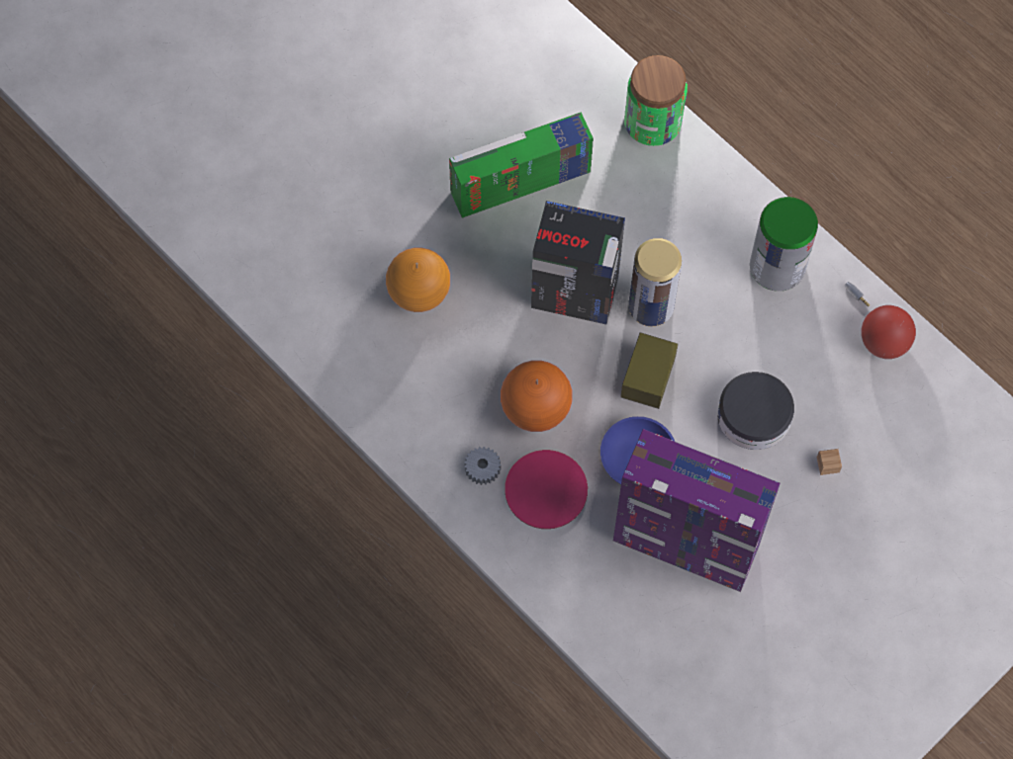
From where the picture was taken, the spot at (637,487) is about 2.38 metres away.
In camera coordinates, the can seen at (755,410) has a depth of 2.59 metres.
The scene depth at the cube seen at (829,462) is 2.58 metres.
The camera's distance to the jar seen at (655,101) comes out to 2.66 metres.
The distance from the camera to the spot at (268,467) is 3.36 metres.
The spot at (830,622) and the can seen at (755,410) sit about 0.25 metres from each other.
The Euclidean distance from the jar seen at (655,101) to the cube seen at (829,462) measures 0.46 metres.
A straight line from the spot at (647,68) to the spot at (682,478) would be 0.56 metres long.
